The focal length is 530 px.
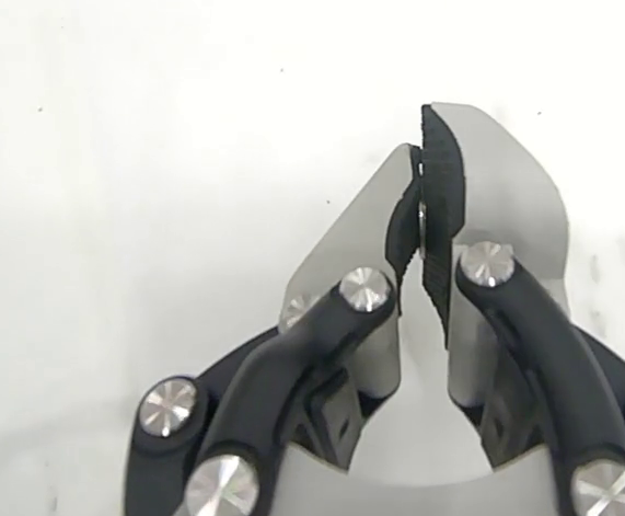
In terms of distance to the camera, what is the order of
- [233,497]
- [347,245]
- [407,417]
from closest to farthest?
[233,497] < [347,245] < [407,417]

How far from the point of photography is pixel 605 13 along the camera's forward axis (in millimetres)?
153

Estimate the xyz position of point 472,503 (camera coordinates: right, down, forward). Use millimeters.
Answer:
(18, 27, 61)

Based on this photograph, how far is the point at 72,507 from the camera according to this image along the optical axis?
6.04 inches

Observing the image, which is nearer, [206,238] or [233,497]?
[233,497]

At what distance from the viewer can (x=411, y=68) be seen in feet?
0.510

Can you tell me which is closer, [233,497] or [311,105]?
[233,497]

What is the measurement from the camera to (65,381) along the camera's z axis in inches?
6.16

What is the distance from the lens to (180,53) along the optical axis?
0.163 meters

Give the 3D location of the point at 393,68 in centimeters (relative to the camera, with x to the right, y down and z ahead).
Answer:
(2.5, -5.9, 15.6)

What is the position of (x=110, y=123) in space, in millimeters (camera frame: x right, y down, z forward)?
(-62, -41, 163)

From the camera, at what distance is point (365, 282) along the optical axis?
8.8 cm

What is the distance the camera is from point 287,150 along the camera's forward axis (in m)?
0.156

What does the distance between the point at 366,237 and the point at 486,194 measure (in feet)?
0.080

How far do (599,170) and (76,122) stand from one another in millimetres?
161

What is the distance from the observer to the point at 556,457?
64mm

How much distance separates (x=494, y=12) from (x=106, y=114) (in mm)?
128

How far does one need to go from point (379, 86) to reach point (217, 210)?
0.061 metres

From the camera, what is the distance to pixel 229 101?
160 mm

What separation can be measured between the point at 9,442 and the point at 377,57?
5.80 inches

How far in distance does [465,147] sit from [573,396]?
2.03 inches

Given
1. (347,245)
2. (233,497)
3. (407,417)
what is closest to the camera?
(233,497)

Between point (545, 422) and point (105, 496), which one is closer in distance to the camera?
point (545, 422)
